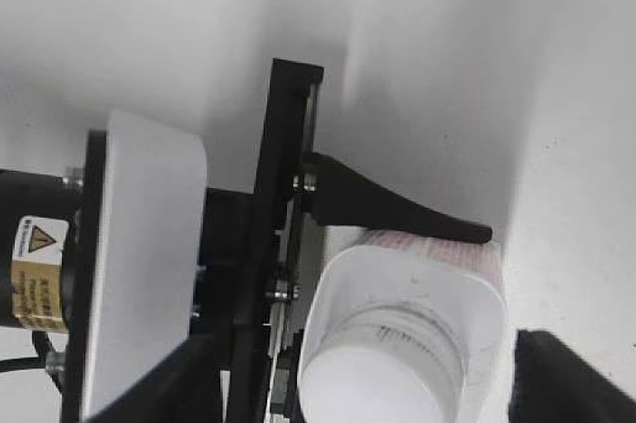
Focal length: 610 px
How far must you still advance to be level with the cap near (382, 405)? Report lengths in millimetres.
16 millimetres

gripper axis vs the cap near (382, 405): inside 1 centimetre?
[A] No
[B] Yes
A

